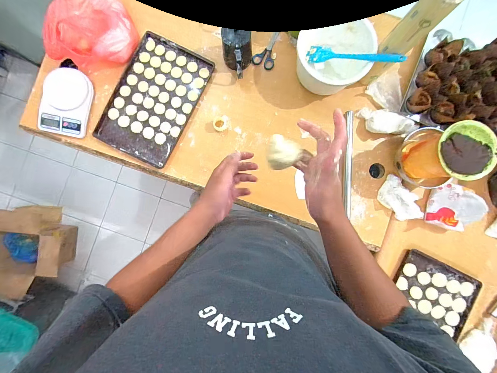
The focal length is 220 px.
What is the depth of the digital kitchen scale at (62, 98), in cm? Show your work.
Opposite edges: (73, 68), (59, 134)
Actual span across the view ~ 20.6 cm
Span in pixels = sqrt((73 - 59)**2 + (134 - 68)**2) = 67 px
Distance from the camera = focal length * actual span / span in pixels = 220 * 20.6 / 67 = 67.6 cm
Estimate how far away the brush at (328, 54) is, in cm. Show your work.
Opposite edges: (306, 56), (406, 56)
Actual span across the view ~ 28.5 cm
Span in pixels = 406 - 306 = 100 px
Distance from the camera = focal length * actual span / span in pixels = 220 * 28.5 / 100 = 62.7 cm
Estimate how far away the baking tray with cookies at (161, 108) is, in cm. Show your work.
Opposite edges: (182, 46), (126, 153)
Actual span across the view ~ 38.1 cm
Span in pixels = sqrt((182 - 126)**2 + (153 - 46)**2) = 121 px
Distance from the camera = focal length * actual span / span in pixels = 220 * 38.1 / 121 = 69.3 cm
